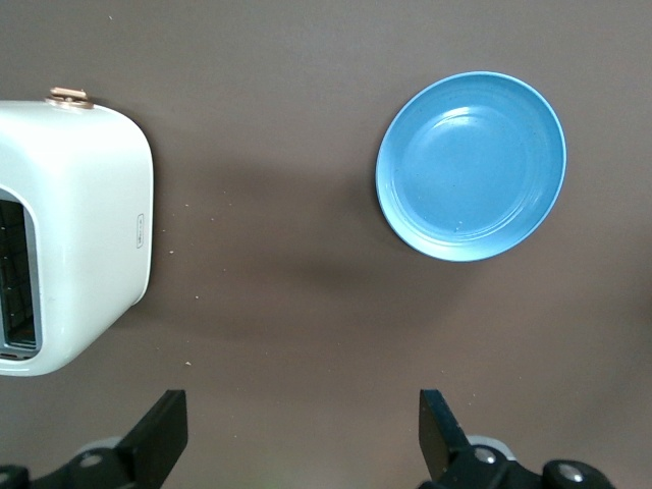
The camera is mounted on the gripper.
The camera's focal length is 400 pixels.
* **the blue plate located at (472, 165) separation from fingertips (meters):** 0.35
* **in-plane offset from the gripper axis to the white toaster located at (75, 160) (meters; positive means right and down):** [-0.19, -0.12]
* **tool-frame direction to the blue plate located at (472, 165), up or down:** up
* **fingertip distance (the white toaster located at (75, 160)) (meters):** 0.27
